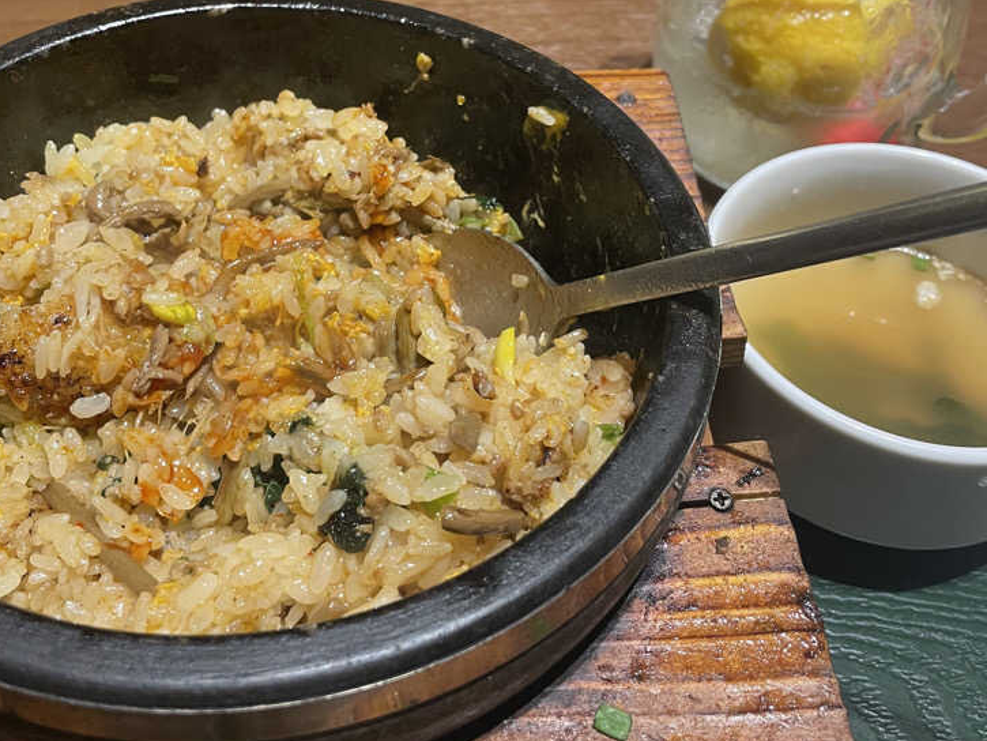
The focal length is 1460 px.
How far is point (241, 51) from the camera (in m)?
0.447
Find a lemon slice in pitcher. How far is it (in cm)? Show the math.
Location: (807, 37)
Endpoints: (711, 55), (911, 17)
Apparent size = √((911 − 711)² + (55 − 17)²) = 204 px
Physical size ≈ 6.4 cm
Depth = focal length × physical size / apparent size = 1460 × 6.4 / 204 = 45.8 cm
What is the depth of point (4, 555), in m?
0.358
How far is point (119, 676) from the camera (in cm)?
30.9
